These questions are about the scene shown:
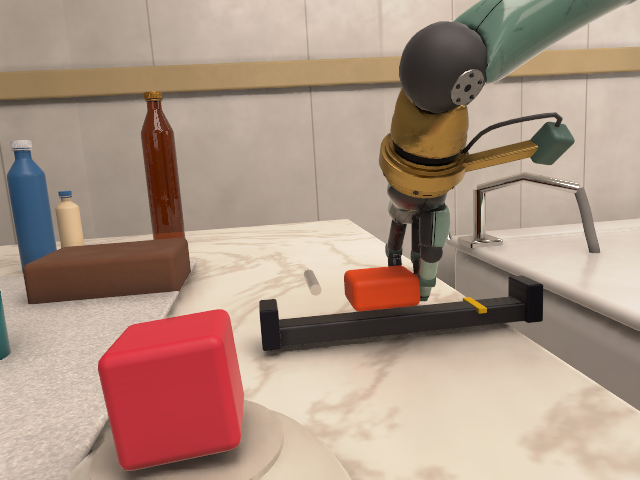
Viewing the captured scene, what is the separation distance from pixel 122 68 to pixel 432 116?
71.44 inches

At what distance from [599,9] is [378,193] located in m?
1.79

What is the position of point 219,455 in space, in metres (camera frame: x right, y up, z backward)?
(-0.043, -0.092, -0.212)

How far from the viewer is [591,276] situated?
1.25m

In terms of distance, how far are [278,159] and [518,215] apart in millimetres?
1086

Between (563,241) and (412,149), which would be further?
(563,241)

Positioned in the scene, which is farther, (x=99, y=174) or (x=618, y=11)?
(x=618, y=11)

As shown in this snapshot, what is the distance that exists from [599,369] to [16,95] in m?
2.05

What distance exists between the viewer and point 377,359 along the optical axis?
40.6 cm

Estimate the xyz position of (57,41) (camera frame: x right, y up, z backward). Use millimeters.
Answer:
(-980, 741, -1848)

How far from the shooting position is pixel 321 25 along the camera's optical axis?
1.96 metres

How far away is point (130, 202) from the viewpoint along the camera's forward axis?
6.479 ft

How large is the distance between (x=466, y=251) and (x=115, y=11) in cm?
157.2

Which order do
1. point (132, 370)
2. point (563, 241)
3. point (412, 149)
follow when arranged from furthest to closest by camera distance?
1. point (563, 241)
2. point (412, 149)
3. point (132, 370)

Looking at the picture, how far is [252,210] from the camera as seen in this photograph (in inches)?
80.37

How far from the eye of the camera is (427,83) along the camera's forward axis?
11.89 inches

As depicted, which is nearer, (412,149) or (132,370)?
(132,370)

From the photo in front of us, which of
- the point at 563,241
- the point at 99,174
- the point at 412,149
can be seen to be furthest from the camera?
the point at 99,174

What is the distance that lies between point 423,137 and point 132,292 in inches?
17.08

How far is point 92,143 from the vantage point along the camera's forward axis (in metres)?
1.92

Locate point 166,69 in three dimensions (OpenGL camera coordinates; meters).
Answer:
(-0.579, 0.643, -1.866)

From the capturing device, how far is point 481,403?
32.7 cm

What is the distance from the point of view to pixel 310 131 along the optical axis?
2.02 metres
